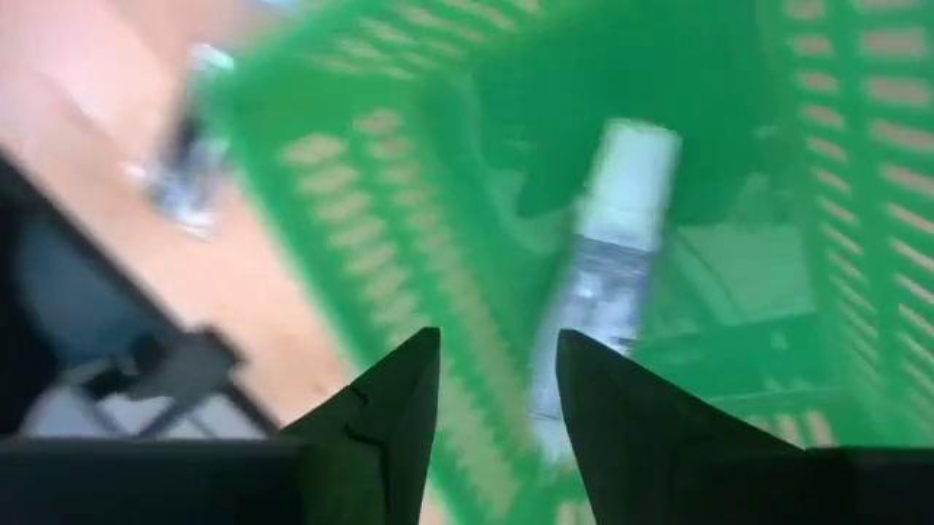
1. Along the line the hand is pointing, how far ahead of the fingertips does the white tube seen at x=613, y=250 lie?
About 0.6 in.
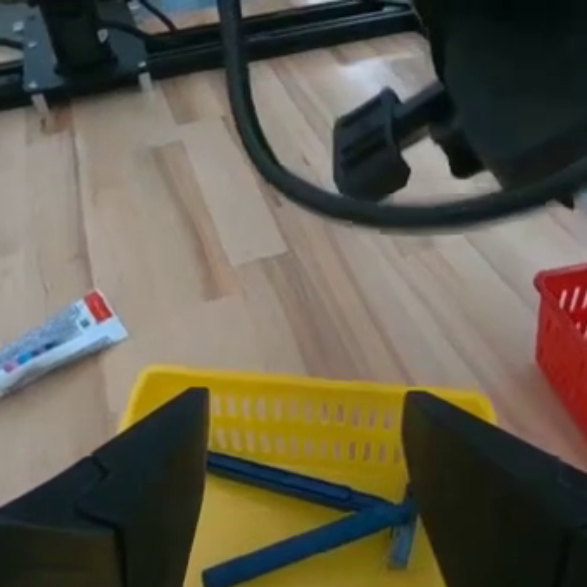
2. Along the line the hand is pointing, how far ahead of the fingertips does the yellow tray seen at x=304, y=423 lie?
About 5.0 in.
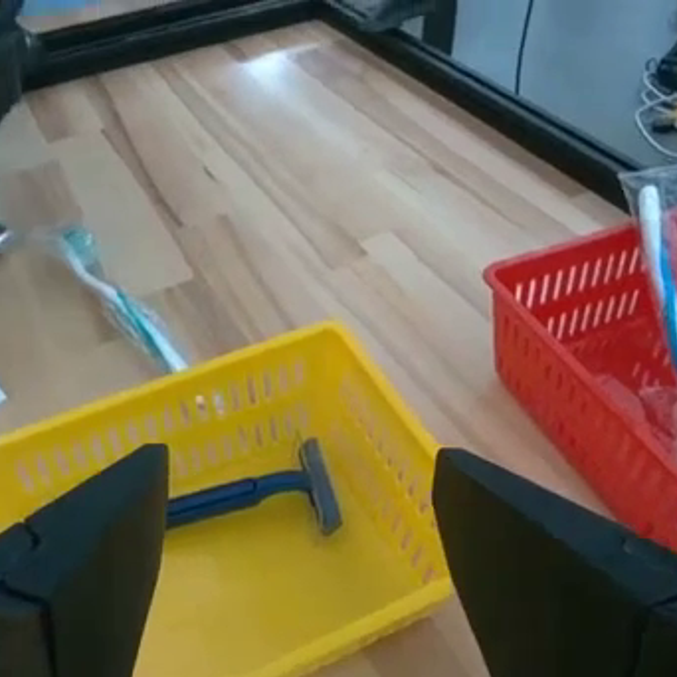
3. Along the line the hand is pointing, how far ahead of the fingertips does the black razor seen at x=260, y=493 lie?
About 4.8 in.
